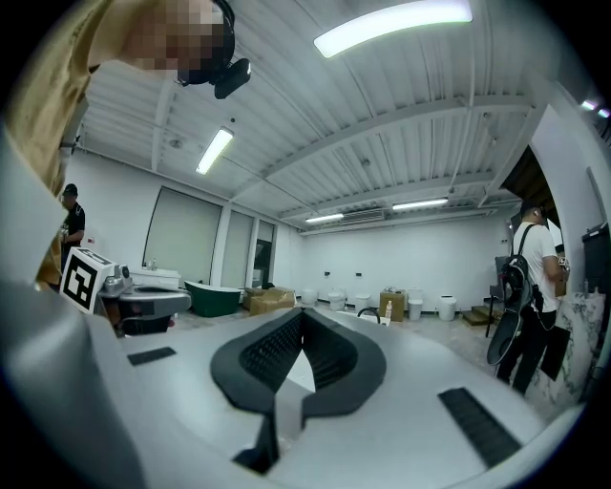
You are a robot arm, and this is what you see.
Question: Where along the depth axis is pixel (x=273, y=307), counting from the camera? (Unit: feet) Tell me briefly.
Answer: 8.7 feet, roughly.

Question: Where along the depth axis is pixel (x=347, y=242), counting from the camera? (Unit: feet) Tell me briefly.
Answer: 15.4 feet, roughly.

Question: Where along the depth axis is pixel (x=392, y=217), counting from the camera? (Unit: feet) Tell me briefly.
Answer: 12.7 feet, roughly.

Question: Where along the depth axis is pixel (x=200, y=321), counting from the camera? (Unit: feet) Tell me briefly.
Answer: 7.0 feet, roughly.

Question: Where along the depth axis is pixel (x=285, y=122), counting from the camera? (Unit: feet) Tell me briefly.
Answer: 5.0 feet, roughly.

Question: Where along the depth axis is pixel (x=205, y=274), counting from the camera? (Unit: feet) Tell me briefly.
Answer: 10.2 feet, roughly.

Question: Estimate depth: pixel (x=347, y=173). (Unit: feet) Tell me briefly.
Answer: The camera is 8.1 feet from pixel (x=347, y=173).

